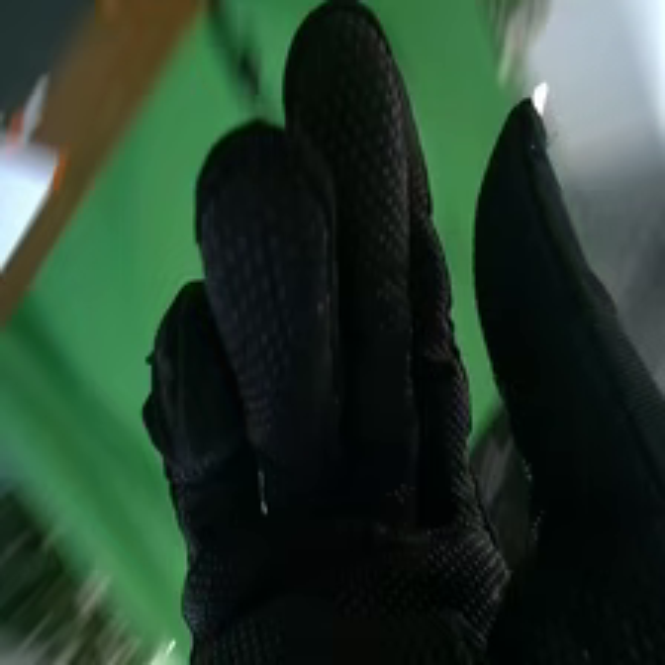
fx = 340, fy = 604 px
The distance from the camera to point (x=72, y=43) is 0.286 meters.
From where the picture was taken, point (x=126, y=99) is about 0.381 meters away.
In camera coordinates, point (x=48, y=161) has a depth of 0.329 meters.
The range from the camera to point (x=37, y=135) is 0.301 meters.
